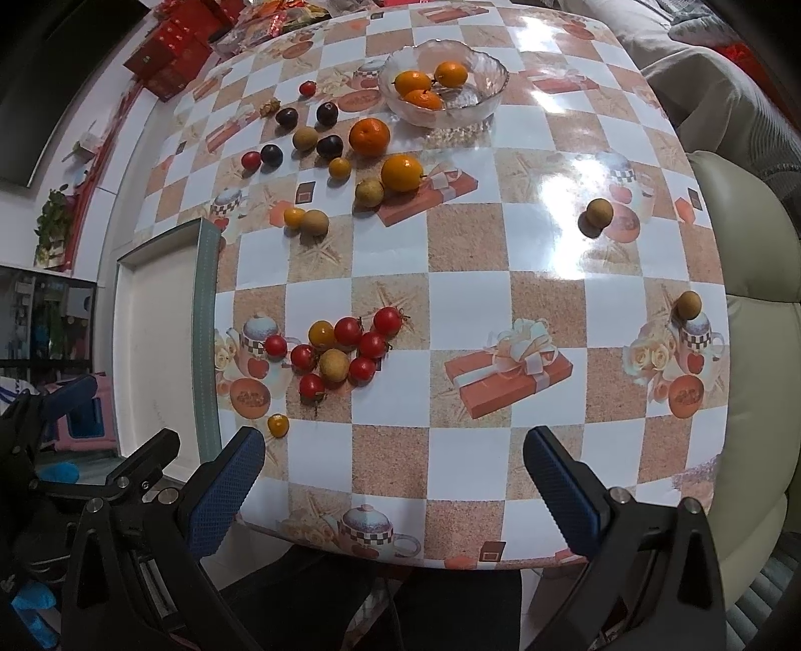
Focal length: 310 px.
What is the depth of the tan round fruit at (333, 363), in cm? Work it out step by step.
Physical span ≈ 2.7 cm
Edge pixels: (329, 382), (338, 349)
Span in the image = sqrt((338 - 329)^2 + (382 - 349)^2) = 34 px
Depth = focal length * physical span / span in the image = 310 * 2.7 / 34 = 24.6 cm
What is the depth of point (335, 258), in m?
0.268
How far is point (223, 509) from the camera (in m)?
0.072
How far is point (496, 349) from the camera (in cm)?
23.5
